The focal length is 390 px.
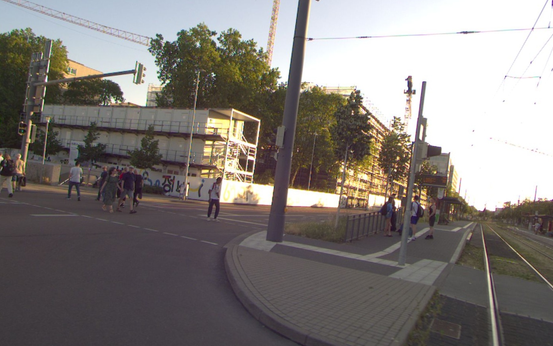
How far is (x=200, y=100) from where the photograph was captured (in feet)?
188

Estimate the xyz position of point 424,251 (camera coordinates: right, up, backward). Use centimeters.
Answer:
(516, -262, -1351)

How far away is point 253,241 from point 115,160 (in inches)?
1537

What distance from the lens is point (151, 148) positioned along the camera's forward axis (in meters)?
37.9

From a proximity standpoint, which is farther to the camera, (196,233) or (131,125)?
(131,125)

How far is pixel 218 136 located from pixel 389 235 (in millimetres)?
27649

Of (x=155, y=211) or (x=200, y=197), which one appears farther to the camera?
(x=200, y=197)

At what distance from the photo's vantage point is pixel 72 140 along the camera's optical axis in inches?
1992

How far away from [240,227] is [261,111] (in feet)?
138

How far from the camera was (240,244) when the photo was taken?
34.4 feet

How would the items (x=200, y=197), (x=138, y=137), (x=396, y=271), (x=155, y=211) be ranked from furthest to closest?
(x=138, y=137) → (x=200, y=197) → (x=155, y=211) → (x=396, y=271)

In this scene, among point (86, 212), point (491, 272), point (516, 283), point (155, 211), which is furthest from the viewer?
point (155, 211)

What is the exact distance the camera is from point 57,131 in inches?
2067

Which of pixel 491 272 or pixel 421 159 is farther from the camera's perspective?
pixel 491 272

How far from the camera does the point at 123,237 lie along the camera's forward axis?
940 cm

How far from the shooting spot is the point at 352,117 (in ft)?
53.0

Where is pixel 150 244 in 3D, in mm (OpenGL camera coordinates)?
(-2786, -1524, -8733)

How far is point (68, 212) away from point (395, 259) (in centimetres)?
1099

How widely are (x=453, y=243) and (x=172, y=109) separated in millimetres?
41924

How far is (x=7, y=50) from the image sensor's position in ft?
256

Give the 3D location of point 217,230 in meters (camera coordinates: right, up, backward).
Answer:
(-1.99, -1.89, -13.40)

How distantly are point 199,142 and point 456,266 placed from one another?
31789mm

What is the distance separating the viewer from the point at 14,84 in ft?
260
